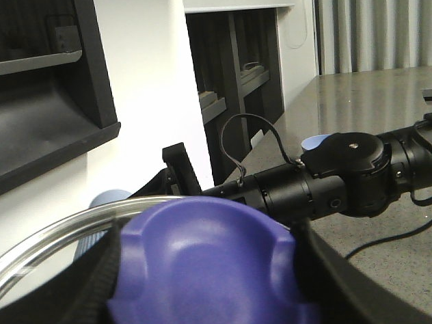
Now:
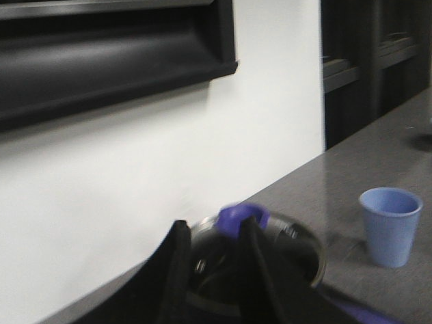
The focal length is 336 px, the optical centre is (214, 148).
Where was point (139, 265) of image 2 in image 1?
out of view
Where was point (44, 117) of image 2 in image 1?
out of view
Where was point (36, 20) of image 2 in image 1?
out of view
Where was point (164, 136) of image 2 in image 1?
[35, 229]
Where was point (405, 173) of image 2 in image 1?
hidden
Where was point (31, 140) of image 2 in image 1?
out of view
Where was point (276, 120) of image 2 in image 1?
hidden
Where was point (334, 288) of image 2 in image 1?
on the gripper
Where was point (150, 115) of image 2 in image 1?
[12, 208]
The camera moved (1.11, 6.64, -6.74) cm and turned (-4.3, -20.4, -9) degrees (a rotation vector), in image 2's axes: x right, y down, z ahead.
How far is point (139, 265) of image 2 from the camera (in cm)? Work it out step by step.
In image 1: out of view, so can't triangulate
Depth by eye ≈ 59.9 cm
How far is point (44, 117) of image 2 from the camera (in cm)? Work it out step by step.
In image 1: out of view, so can't triangulate
Depth by eye ≈ 39.0 cm
